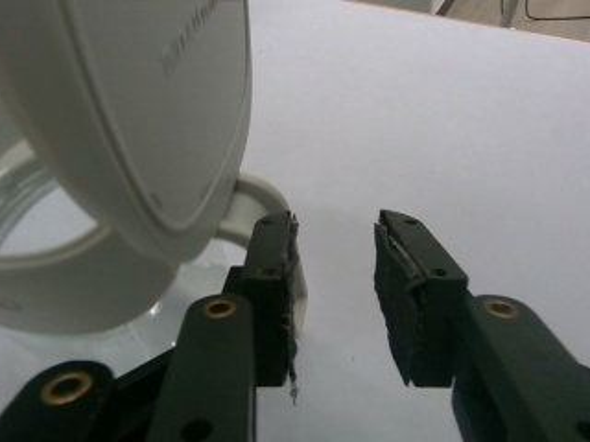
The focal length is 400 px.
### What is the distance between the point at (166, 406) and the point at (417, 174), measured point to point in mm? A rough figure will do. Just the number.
226

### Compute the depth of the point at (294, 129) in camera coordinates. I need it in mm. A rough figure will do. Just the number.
285

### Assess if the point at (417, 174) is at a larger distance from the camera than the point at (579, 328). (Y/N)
Y.

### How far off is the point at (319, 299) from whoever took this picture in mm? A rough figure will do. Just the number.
198

